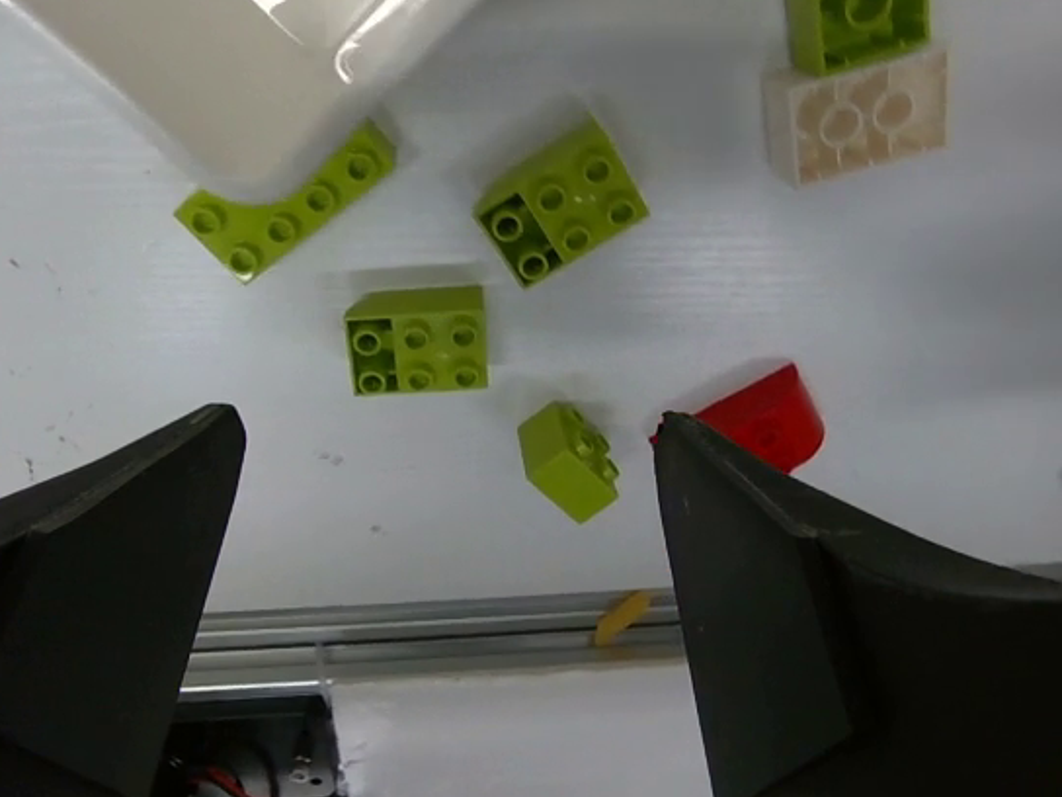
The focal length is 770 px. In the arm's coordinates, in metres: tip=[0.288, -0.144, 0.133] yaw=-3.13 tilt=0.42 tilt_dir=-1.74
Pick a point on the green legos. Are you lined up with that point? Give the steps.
Green legos: at (418, 338)
Spot straight below the gripper: (426, 227)
Gap right in the image ≈ -0.003 m
Gap up in the image ≈ -0.034 m
Image right, in the arm's axes = (cos(yaw), sin(yaw)) = (cos(-3.13), sin(-3.13)) = (-1.000, -0.012)
Image up, in the arm's axes = (-sin(yaw), cos(yaw)) = (0.012, -1.000)
Move = gap right × image right + gap up × image up = -0.003 × (-1.000, -0.012) + (-0.034) × (0.012, -1.000) = (0.003, 0.034) m
New position = tip + move = (0.288, -0.144) + (0.003, 0.034) = (0.291, -0.110) m
Length of the move = √(0.003² + 0.034²) = 0.034 m
Lined up (within 0.02 m)? 0.034 ≥ 0.02, so no
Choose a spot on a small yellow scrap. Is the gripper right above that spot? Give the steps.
Small yellow scrap: at (623, 618)
Spot straight below the gripper: (426, 227)
Gap right in the image ≈ 0.089 m
Gap up in the image ≈ -0.195 m
Image right, in the arm's axes = (cos(yaw), sin(yaw)) = (cos(-3.13), sin(-3.13)) = (-1.000, -0.012)
Image up, in the arm's axes = (-sin(yaw), cos(yaw)) = (0.012, -1.000)
Move = gap right × image right + gap up × image up = 0.089 × (-1.000, -0.012) + (-0.195) × (0.012, -1.000) = (-0.091, 0.194) m
New position = tip + move = (0.288, -0.144) + (-0.091, 0.194) = (0.197, 0.050) m
Length of the move = √((-0.091)² + 0.194²) = 0.214 m
Lined up (within 0.02 m)? 0.214 ≥ 0.02, so no
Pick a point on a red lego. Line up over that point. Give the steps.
Red lego: at (754, 417)
Spot straight below the gripper: (426, 227)
Gap right in the image ≈ 0.119 m
Gap up in the image ≈ -0.069 m
Image right, in the arm's axes = (cos(yaw), sin(yaw)) = (cos(-3.13), sin(-3.13)) = (-1.000, -0.012)
Image up, in the arm's axes = (-sin(yaw), cos(yaw)) = (0.012, -1.000)
Move = gap right × image right + gap up × image up = 0.119 × (-1.000, -0.012) + (-0.069) × (0.012, -1.000) = (-0.120, 0.068) m
New position = tip + move = (0.288, -0.144) + (-0.120, 0.068) = (0.168, -0.076) m
Length of the move = √((-0.120)² + 0.068²) = 0.138 m
Already lined up (within 0.02 m)? 0.138 ≥ 0.02, so no
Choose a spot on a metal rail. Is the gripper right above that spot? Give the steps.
Metal rail: at (471, 618)
Spot straight below the gripper: (426, 227)
Gap right in the image ≈ 0.018 m
Gap up in the image ≈ -0.191 m
Image right, in the arm's axes = (cos(yaw), sin(yaw)) = (cos(-3.13), sin(-3.13)) = (-1.000, -0.012)
Image up, in the arm's axes = (-sin(yaw), cos(yaw)) = (0.012, -1.000)
Move = gap right × image right + gap up × image up = 0.018 × (-1.000, -0.012) + (-0.191) × (0.012, -1.000) = (-0.020, 0.191) m
New position = tip + move = (0.288, -0.144) + (-0.020, 0.191) = (0.268, 0.047) m
Length of the move = √((-0.020)² + 0.191²) = 0.192 m
Lined up (within 0.02 m)? 0.192 ≥ 0.02, so no
